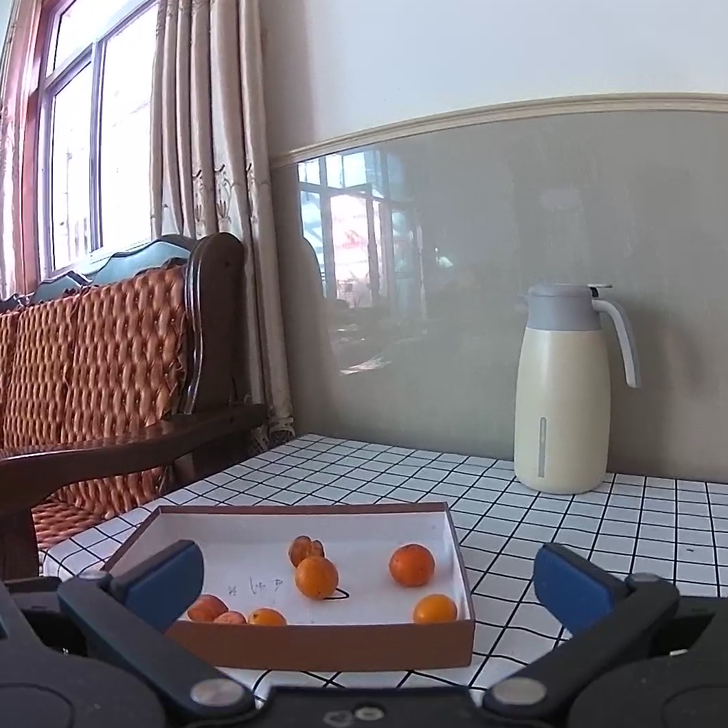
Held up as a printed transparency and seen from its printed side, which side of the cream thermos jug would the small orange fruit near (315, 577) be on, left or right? left
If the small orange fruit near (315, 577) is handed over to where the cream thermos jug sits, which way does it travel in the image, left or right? right
